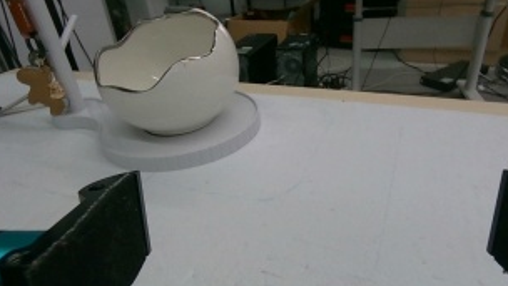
To pick up the white egg-shaped bowl at (167, 72), how wide is it across? 123 millimetres
How far is the white egg-shaped bowl at (167, 72) from me, looking through this camera? 292 millimetres
